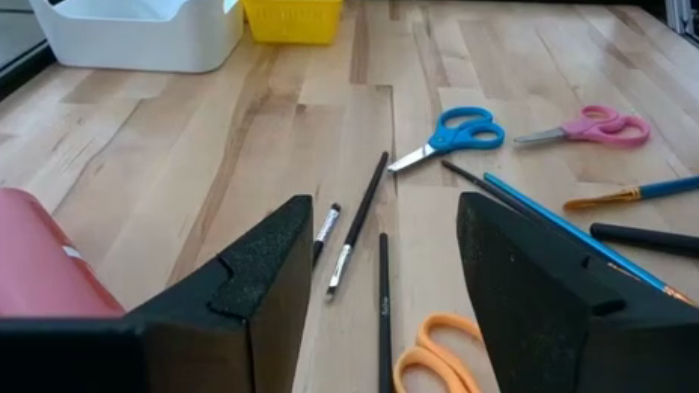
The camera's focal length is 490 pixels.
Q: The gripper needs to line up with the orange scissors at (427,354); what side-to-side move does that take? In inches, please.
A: right 1.2 in
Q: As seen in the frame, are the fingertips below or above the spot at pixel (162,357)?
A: above
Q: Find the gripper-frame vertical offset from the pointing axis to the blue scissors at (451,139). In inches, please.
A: down 3.4 in
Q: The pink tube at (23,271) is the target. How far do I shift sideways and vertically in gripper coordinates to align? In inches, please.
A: left 5.8 in; down 2.9 in
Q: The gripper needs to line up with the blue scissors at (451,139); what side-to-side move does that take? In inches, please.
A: right 3.0 in
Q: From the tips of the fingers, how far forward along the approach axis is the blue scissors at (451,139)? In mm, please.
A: 269 mm
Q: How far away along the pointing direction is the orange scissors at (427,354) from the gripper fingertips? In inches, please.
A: 3.4 in
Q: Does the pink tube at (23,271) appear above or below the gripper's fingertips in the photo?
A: below
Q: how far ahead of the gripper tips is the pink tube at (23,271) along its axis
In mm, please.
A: 78 mm
